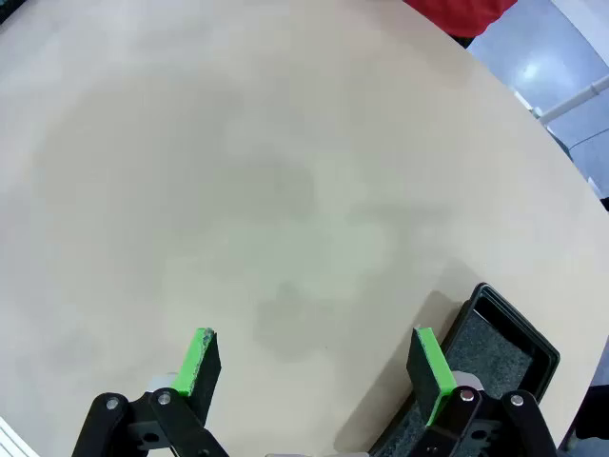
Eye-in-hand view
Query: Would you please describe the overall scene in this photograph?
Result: The view looks down on a pale, largely empty tabletop with a curved edge, and two black gripper fingers with bright green pads extend from the bottom. A black tray rests near the lower right edge of the table. Something red is visible at the top, and a bluish-grey floor appears beyond the table.
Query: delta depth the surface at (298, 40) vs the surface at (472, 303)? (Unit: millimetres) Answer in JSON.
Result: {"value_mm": 43}
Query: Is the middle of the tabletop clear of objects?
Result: Yes, the middle of the tabletop is clear of objects.
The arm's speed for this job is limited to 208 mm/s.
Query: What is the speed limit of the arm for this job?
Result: The arm's speed is limited to 208 mm/s.
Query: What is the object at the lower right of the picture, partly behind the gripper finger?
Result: It is a black rectangular tray.
